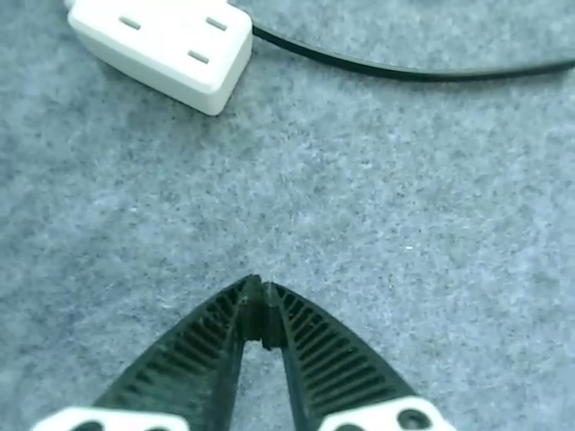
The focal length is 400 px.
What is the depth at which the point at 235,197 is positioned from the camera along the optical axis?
0.461ft

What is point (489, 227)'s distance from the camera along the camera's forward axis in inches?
5.74

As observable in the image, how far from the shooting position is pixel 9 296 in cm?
13.3

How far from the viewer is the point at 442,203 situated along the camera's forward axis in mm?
145

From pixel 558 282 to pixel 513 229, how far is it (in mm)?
25

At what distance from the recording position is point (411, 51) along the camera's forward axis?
14.8cm

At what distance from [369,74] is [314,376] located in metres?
0.105

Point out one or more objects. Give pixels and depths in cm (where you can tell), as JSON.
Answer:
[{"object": "thin black cable", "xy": [402, 71]}, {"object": "white rectangular outlet block", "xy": [163, 40], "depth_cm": 12.0}]

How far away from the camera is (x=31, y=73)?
138mm

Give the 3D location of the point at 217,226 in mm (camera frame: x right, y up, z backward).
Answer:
(-28, -4, -139)

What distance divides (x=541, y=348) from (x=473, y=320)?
2.7cm

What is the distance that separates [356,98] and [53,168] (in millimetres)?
106

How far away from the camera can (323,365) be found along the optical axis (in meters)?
0.091

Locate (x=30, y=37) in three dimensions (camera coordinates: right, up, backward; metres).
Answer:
(-0.092, 0.061, -0.138)

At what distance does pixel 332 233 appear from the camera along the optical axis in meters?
0.142
